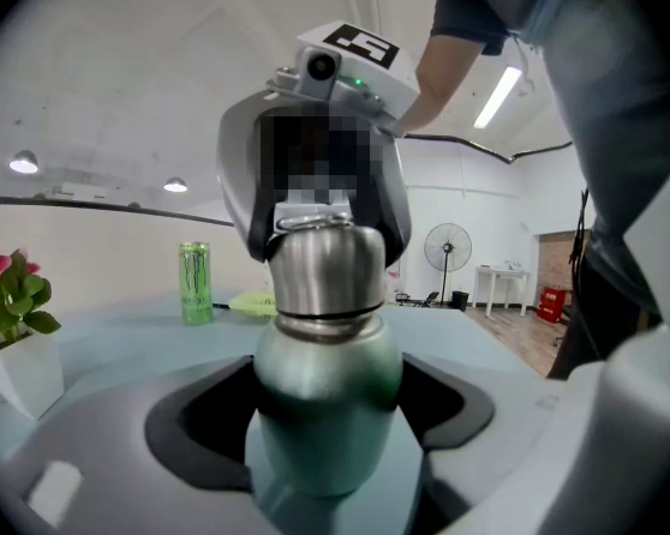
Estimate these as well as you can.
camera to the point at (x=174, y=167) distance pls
Looks like 11.8 ft.

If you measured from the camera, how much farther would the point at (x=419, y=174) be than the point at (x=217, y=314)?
Estimated 8.7 ft.

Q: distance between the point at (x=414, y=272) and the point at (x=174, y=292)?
Approximately 10.9 ft.

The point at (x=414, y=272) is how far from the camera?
I'd estimate 10.3 ft.

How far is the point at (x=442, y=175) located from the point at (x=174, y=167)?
It's about 21.6 ft.

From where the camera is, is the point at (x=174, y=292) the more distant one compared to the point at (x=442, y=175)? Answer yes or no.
No

